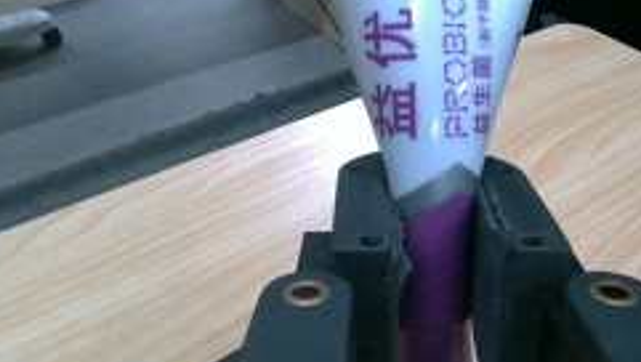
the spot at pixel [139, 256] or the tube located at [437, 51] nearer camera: the tube located at [437, 51]
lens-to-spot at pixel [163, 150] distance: 134.7 centimeters
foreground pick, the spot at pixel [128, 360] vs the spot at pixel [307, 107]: the spot at pixel [128, 360]
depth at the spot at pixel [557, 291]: 7.6 centimeters
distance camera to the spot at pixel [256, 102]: 147.7 centimeters
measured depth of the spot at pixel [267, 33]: 174.5 centimeters
